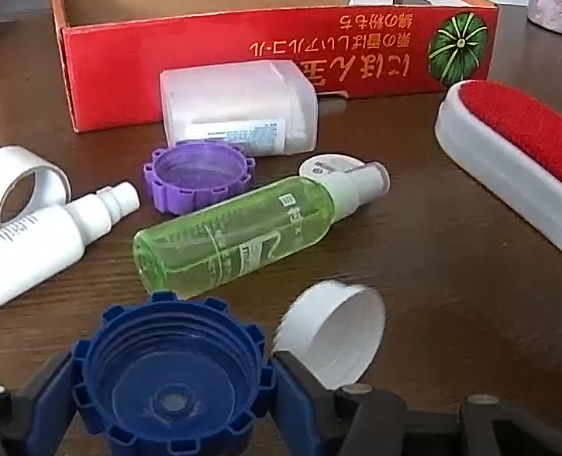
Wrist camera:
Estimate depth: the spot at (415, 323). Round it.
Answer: It's 23 cm away.
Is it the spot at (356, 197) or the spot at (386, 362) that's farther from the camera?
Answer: The more distant is the spot at (356, 197).
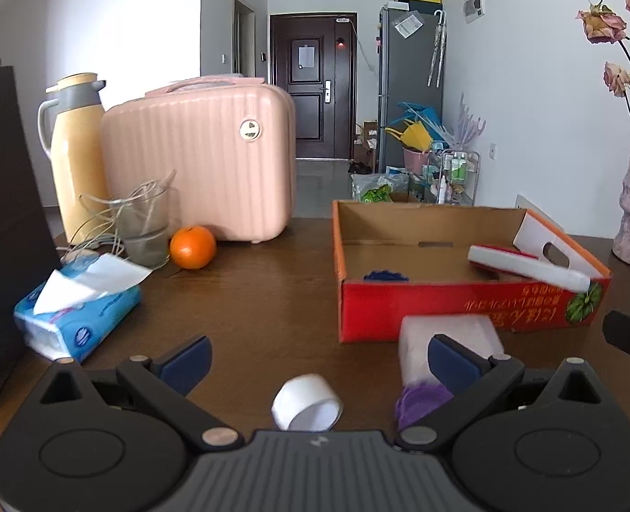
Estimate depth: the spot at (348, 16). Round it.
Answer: It's 366 cm away.
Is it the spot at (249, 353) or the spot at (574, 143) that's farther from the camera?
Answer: The more distant is the spot at (574, 143).
